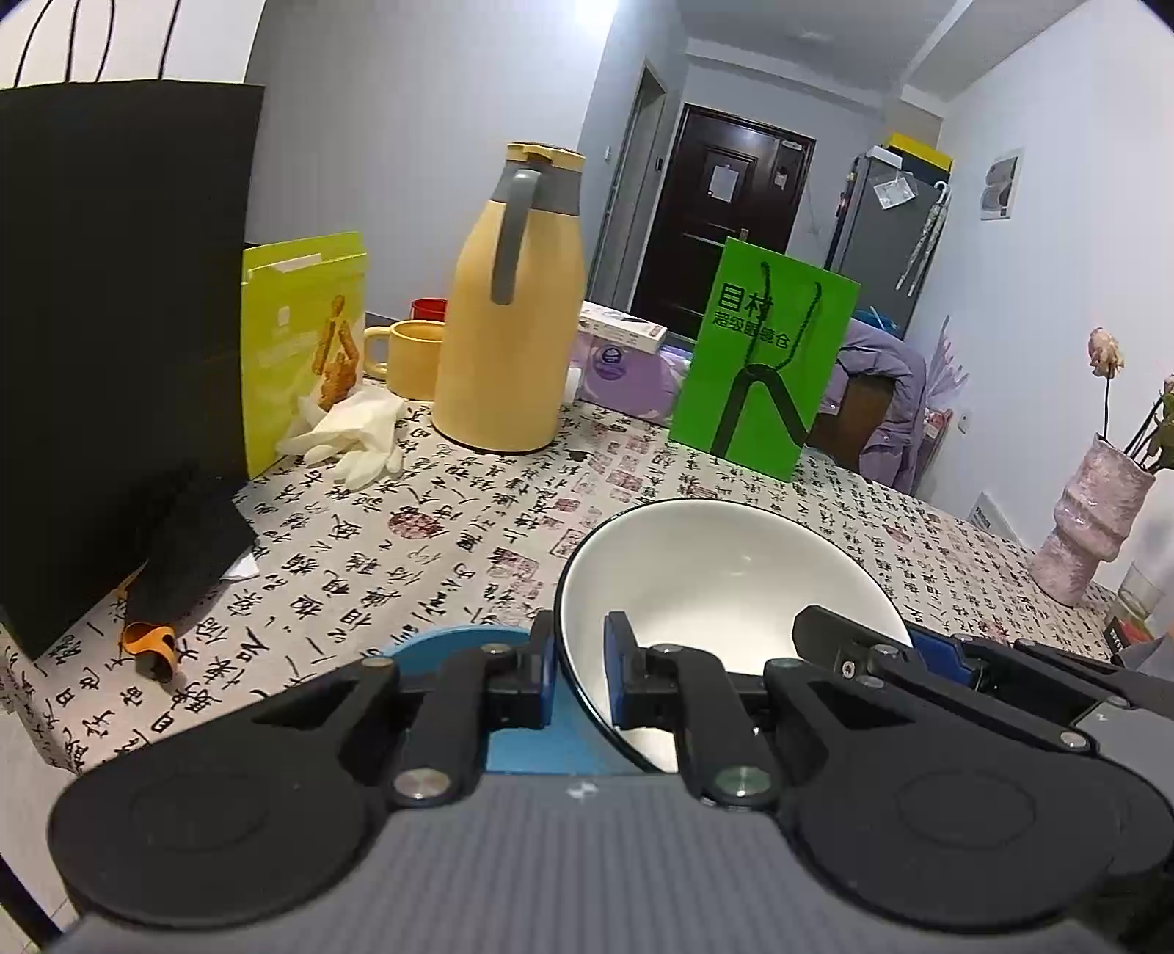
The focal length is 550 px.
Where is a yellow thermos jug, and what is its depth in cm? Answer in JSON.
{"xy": [511, 309], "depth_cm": 50.6}
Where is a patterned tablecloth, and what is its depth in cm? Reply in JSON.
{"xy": [412, 529], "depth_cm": 43.8}
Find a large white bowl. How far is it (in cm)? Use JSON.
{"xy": [723, 580], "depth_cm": 20.2}
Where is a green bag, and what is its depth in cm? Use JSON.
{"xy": [767, 368], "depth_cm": 65.3}
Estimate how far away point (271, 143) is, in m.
2.871
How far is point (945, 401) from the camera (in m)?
2.011
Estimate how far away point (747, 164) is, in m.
4.162
